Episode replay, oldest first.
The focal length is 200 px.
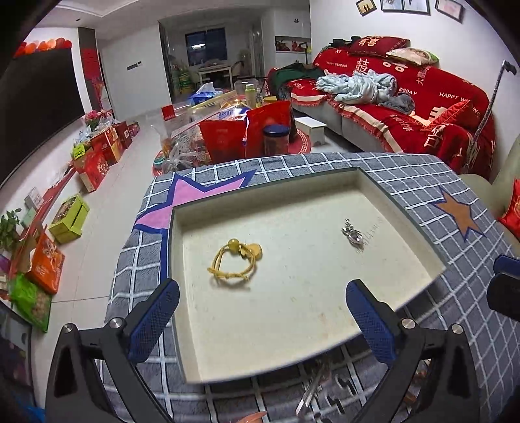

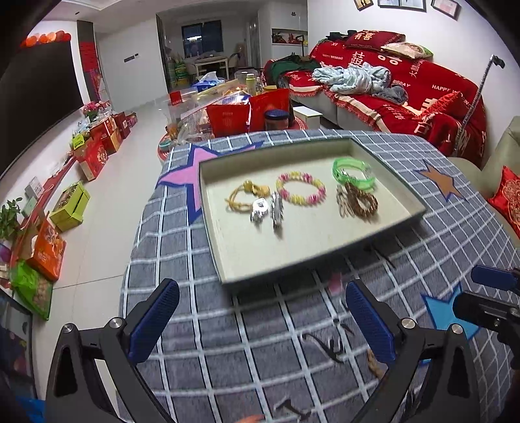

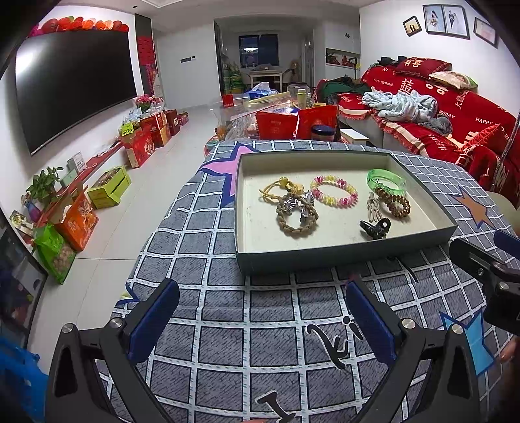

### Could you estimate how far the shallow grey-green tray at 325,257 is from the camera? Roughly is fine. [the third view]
18 cm.

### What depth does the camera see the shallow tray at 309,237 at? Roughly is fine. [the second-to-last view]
23 cm.

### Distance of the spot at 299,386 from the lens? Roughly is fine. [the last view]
11 cm.

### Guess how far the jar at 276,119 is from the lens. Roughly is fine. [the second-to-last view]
67 cm.

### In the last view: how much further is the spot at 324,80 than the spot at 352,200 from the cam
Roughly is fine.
200 cm.

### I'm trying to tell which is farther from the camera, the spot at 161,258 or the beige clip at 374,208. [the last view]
The beige clip at 374,208.

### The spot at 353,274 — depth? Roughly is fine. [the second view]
20 cm.

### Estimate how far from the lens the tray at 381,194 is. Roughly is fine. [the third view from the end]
26 cm.

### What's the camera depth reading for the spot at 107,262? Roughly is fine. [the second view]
85 cm.

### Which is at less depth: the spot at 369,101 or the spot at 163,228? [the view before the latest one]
The spot at 163,228.

